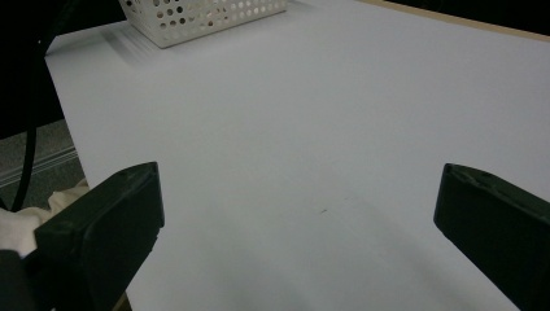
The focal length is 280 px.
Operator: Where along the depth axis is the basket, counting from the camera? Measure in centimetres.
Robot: 39.9
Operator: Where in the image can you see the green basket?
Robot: green basket not found
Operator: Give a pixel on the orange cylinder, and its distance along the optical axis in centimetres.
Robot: not in the image
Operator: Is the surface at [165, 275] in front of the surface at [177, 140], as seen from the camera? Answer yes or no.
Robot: yes
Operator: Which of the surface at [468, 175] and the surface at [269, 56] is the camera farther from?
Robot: surface at [269, 56]
